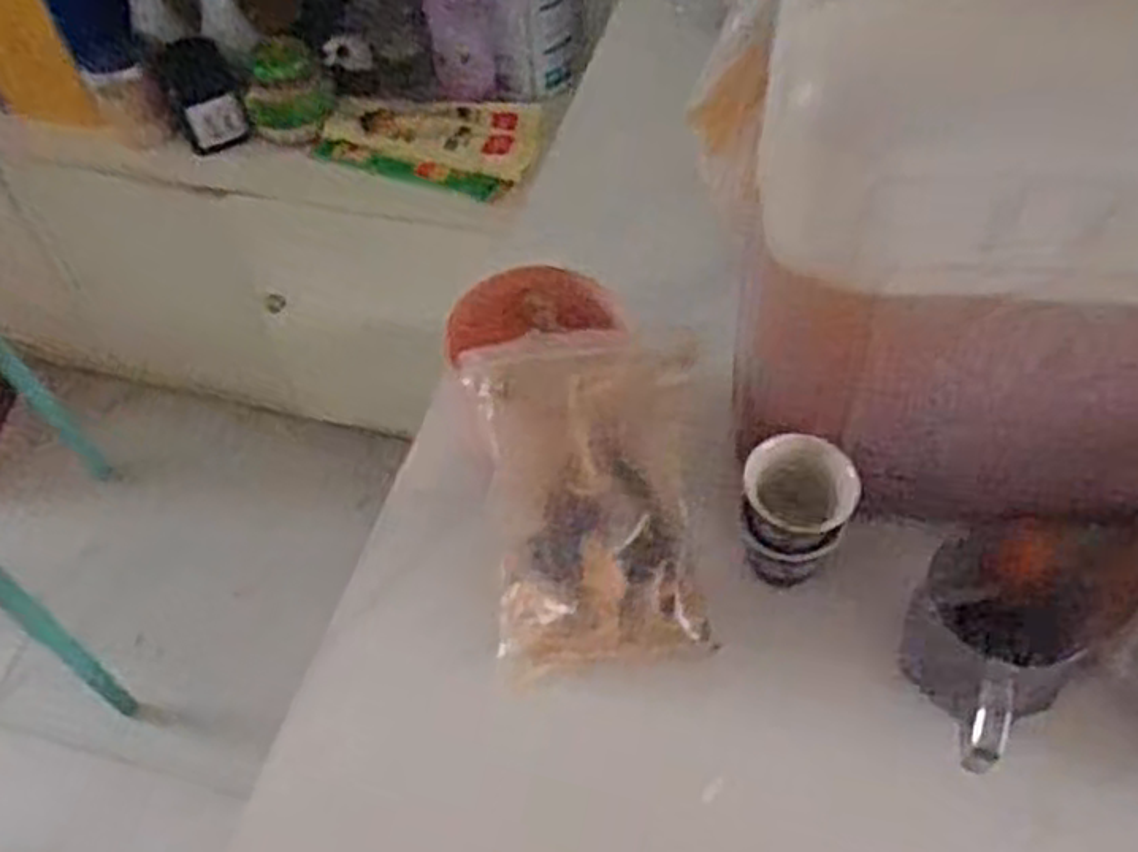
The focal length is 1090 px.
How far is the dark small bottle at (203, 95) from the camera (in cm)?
120.8
